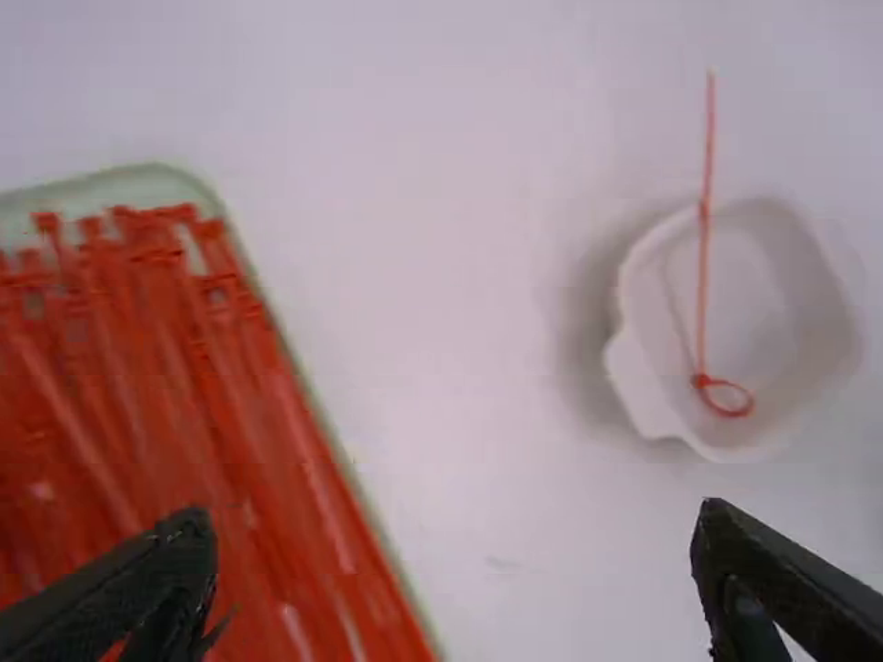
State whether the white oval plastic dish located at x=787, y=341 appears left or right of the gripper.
Right.
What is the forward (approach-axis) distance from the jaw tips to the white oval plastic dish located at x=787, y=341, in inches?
10.9 inches.
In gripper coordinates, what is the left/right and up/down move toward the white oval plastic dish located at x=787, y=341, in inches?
9.5 inches to the right, 4.0 inches down.
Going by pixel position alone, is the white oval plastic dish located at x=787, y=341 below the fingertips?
No.
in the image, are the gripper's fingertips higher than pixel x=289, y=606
Yes.
